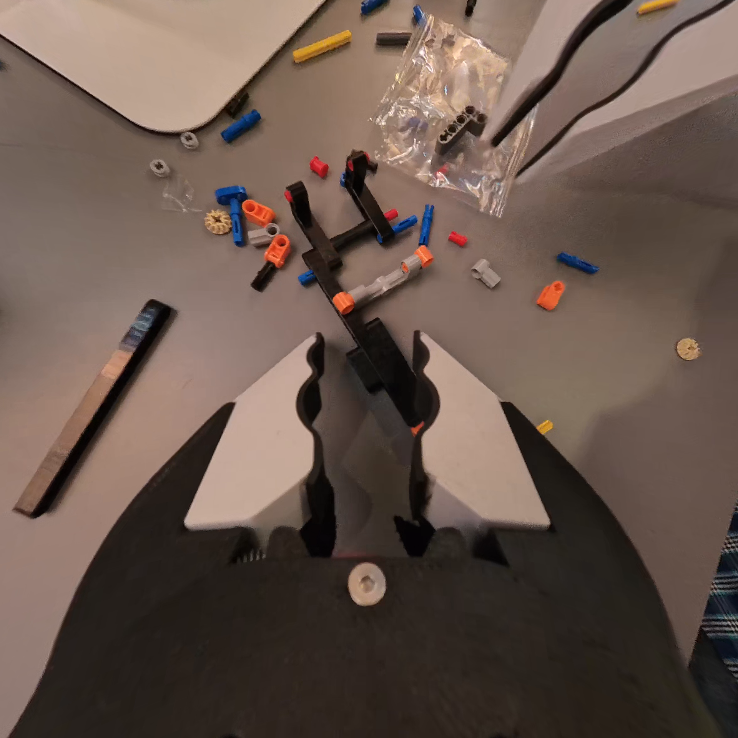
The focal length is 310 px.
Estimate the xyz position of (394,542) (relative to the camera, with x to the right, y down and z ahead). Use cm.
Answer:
(1.2, 8.3, 14.8)

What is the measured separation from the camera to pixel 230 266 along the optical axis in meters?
0.159

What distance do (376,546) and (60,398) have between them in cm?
15.9

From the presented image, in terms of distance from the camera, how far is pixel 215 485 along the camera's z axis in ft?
0.225

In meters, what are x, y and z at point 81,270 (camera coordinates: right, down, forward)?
(-0.138, -0.047, 0.149)

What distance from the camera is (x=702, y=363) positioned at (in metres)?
0.185

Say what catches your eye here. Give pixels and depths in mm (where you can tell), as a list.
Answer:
- clear plastic bag (447,120)
- grey bench (120,279): 151 mm
- dark flat bar (92,403): 135 mm
- tan gear (218,222): 162 mm

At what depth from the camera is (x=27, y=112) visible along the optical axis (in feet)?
0.515

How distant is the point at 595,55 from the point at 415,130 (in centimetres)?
15.0

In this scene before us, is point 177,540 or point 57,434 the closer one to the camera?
point 177,540

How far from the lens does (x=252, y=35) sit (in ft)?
0.581

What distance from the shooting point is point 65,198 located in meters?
0.153

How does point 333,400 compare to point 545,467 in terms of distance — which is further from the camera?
point 333,400

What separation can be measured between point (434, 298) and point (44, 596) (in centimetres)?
22.0

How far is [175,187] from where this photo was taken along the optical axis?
161 millimetres

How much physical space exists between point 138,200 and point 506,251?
0.655 ft

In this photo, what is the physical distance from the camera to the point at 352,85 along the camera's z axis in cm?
18.5

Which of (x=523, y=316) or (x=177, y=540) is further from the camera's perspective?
(x=523, y=316)
